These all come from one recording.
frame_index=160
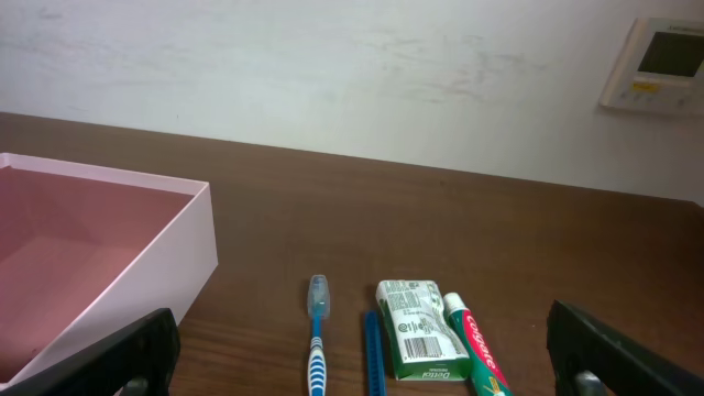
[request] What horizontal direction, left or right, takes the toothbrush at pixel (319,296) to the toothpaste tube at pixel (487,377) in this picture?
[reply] right
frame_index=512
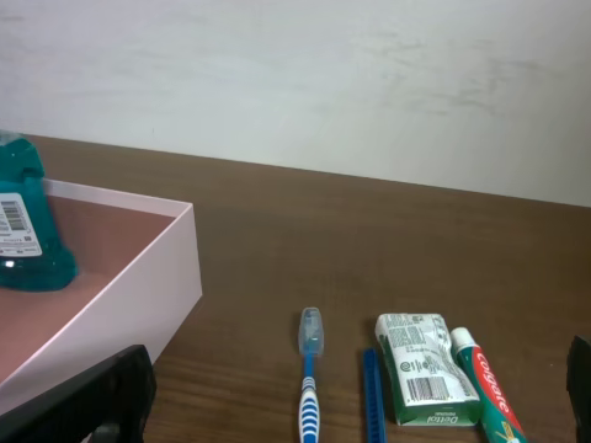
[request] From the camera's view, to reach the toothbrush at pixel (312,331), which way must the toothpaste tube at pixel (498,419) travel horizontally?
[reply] left
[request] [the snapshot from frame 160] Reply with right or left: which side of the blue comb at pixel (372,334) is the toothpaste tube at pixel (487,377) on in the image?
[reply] right
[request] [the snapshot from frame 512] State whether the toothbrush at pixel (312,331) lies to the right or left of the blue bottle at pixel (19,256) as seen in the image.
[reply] right
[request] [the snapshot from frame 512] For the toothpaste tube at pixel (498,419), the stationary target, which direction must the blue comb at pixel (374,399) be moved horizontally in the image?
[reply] right
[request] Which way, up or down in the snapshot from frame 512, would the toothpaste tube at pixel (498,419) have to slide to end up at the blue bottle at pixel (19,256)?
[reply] up
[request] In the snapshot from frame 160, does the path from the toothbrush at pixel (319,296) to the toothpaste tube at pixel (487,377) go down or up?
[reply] down
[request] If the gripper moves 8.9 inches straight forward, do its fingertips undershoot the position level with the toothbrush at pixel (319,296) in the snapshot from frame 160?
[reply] no
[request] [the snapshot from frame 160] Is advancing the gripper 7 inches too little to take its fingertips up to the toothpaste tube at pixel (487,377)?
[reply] no
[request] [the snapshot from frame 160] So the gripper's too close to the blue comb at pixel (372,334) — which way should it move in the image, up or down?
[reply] up
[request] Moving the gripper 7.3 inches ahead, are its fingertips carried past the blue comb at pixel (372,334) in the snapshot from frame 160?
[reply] yes
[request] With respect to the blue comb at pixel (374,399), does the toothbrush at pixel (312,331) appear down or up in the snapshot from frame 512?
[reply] up
